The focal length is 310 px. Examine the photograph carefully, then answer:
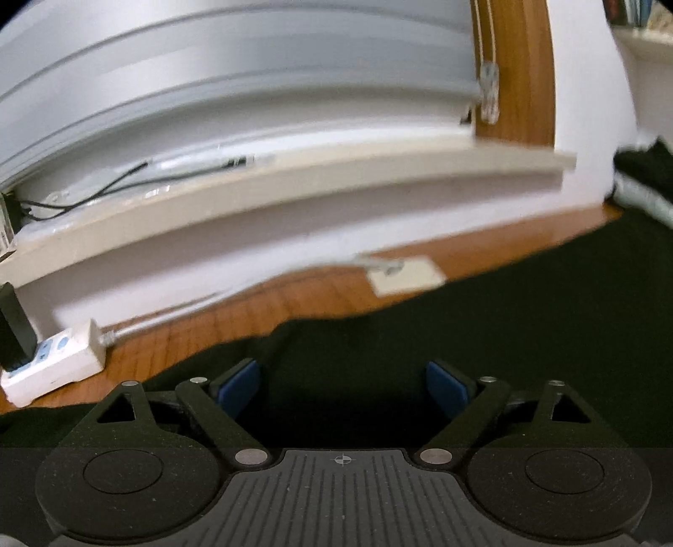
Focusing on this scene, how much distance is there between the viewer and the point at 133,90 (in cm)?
22.2

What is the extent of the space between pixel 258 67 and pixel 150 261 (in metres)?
0.227

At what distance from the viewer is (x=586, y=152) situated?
458 millimetres

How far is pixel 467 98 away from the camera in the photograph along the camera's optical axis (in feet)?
1.264

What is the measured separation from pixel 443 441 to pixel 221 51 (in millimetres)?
365

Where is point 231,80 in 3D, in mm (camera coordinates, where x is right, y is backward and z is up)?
(-116, -263, 217)

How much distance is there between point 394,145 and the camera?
323 millimetres

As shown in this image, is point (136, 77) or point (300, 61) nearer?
point (136, 77)

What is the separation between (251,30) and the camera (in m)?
0.242

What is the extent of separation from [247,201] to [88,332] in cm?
17.7

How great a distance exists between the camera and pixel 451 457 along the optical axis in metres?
0.062

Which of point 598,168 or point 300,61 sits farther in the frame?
point 598,168

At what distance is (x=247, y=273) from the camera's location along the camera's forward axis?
30.5 cm

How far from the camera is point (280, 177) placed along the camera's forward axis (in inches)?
9.24

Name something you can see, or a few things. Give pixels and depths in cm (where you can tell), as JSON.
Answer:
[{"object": "window sill", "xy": [294, 189]}, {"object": "white power strip", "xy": [55, 361]}, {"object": "wooden table", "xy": [294, 306], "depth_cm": 27.1}, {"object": "black garment", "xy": [483, 336]}]

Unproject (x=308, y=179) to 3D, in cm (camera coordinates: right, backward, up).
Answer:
(-2.8, -24.4, 9.0)

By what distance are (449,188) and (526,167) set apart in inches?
4.54

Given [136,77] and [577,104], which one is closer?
[136,77]
